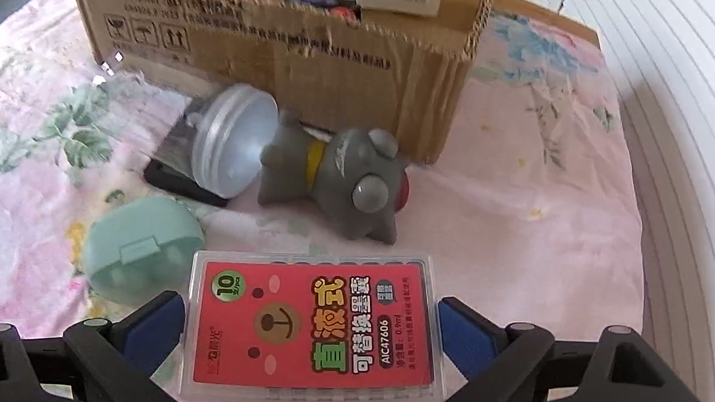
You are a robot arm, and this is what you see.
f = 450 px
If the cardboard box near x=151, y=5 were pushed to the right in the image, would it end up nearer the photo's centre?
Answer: yes
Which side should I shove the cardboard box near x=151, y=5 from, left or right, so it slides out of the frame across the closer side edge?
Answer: right
